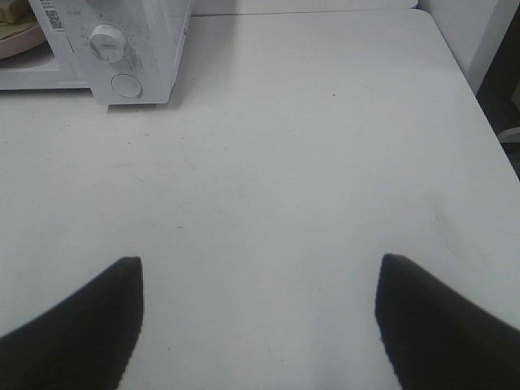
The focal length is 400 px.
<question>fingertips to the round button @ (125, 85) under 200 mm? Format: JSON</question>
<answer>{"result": false}</answer>
